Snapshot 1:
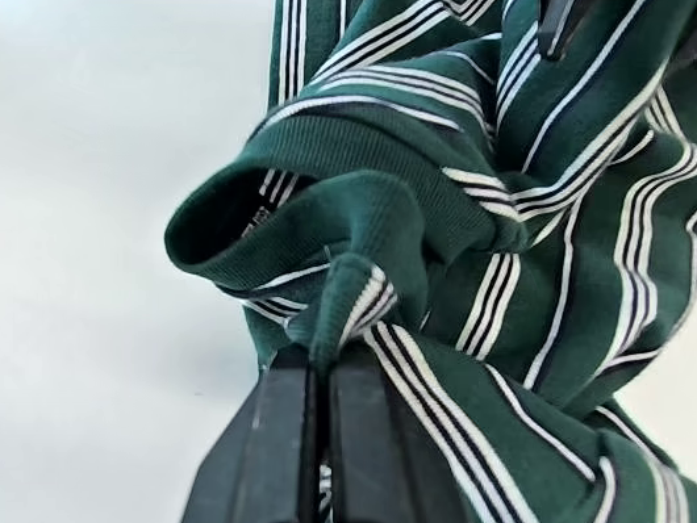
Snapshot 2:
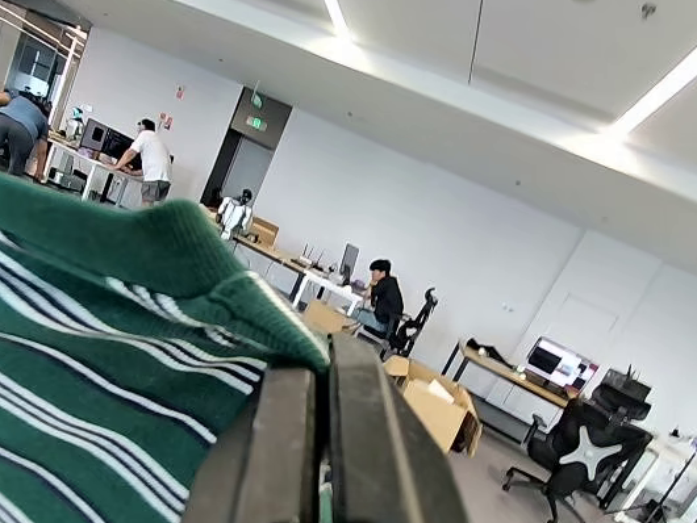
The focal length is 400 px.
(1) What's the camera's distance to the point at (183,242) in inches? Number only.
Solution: 3.3
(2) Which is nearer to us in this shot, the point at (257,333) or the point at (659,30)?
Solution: point at (257,333)
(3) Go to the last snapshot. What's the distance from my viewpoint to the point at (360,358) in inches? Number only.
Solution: 3.0
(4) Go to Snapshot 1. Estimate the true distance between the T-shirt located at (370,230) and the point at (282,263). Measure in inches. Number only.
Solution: 1.1
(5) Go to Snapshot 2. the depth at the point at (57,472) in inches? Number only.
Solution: 4.2
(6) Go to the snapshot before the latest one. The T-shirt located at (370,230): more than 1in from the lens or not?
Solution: Yes
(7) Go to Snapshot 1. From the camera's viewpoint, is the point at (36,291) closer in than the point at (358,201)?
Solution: No
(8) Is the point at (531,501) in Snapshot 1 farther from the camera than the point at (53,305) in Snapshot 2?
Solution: No
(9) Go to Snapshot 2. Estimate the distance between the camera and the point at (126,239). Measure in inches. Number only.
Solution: 3.6
